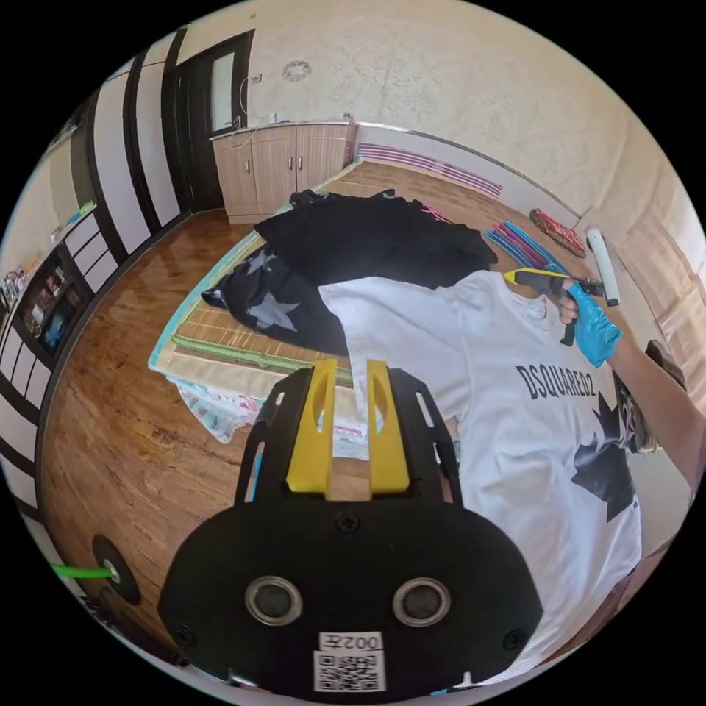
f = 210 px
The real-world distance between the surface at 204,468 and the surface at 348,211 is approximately 105.0 cm.
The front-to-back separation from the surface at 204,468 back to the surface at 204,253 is 68.8 cm.
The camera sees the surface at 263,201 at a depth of 140.2 cm.
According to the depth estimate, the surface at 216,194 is 163.3 cm from the camera.
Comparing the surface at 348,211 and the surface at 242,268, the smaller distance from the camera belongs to the surface at 242,268.
